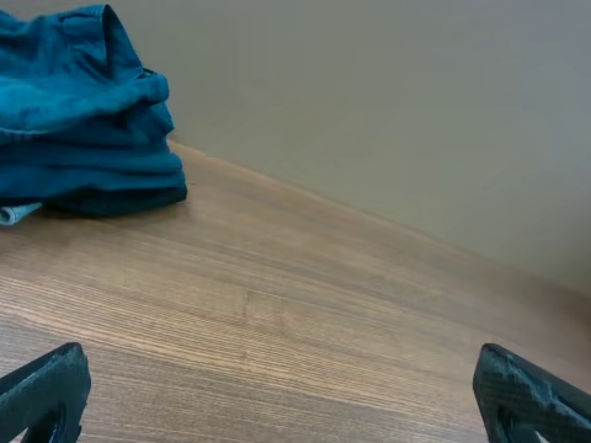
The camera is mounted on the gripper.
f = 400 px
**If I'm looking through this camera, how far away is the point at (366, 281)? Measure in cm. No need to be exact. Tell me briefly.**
50 centimeters, roughly.

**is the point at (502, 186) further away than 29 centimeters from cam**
Yep.

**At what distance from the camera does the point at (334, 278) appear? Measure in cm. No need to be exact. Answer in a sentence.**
The point at (334, 278) sits about 47 centimeters away.

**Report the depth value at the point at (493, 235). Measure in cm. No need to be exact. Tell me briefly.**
Around 73 centimeters.

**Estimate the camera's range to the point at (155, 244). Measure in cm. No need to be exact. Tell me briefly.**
About 38 centimeters from the camera.

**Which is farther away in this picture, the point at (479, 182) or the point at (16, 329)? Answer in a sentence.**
That's the point at (479, 182).

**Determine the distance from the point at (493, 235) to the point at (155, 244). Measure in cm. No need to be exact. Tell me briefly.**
61 centimeters

